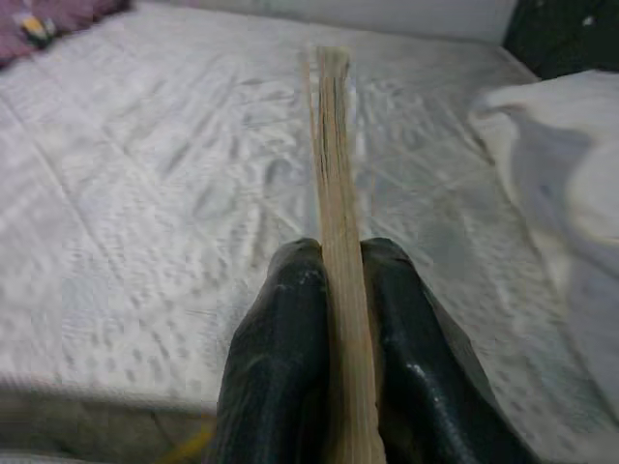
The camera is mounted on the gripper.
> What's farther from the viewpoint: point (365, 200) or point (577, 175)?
point (365, 200)
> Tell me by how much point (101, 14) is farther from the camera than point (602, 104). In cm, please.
60.0 centimetres
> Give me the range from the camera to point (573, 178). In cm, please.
45.4 centimetres
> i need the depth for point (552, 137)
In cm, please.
52.1 centimetres
